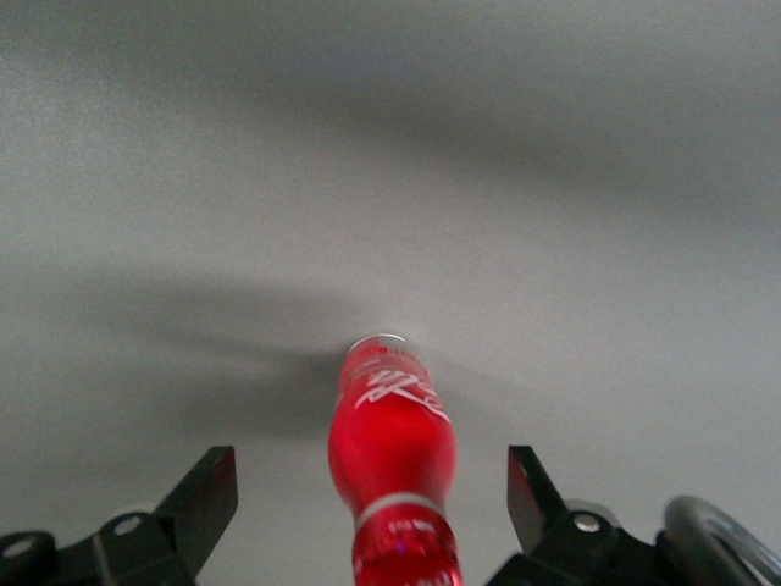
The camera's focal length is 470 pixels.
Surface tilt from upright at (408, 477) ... 5 deg
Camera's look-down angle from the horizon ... 82 deg
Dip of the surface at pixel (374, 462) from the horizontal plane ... 78 deg
